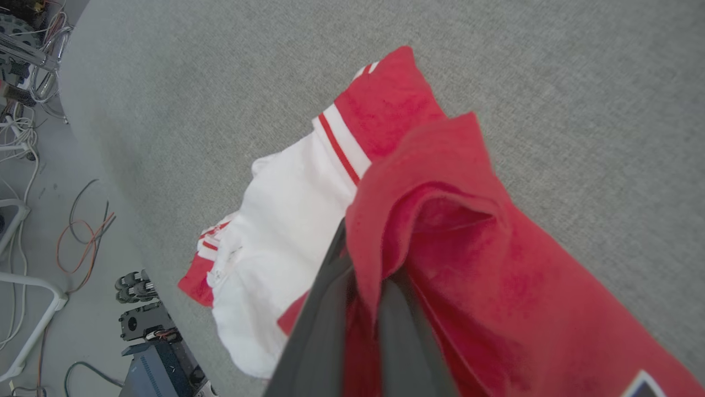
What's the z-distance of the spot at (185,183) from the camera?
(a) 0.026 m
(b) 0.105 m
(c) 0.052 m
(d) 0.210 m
d
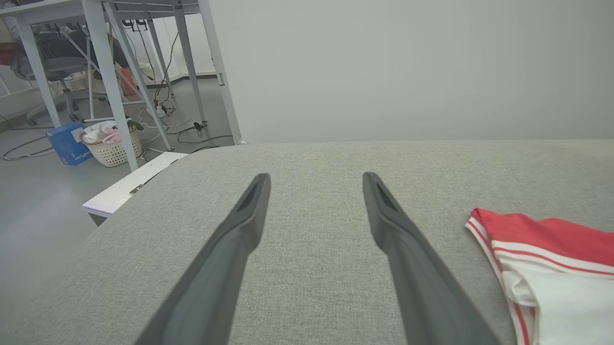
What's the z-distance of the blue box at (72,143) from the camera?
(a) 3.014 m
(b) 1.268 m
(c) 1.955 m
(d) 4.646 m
b
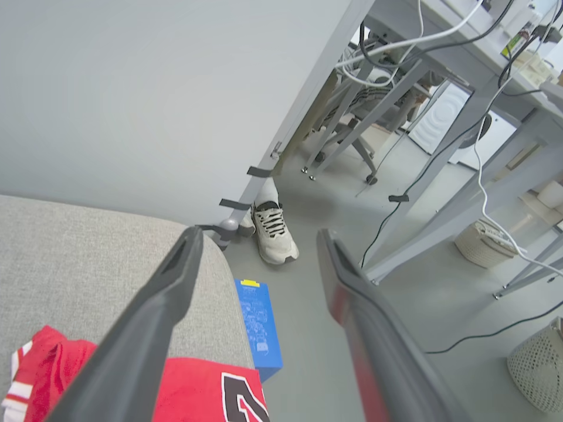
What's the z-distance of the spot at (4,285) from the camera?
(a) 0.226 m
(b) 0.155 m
a
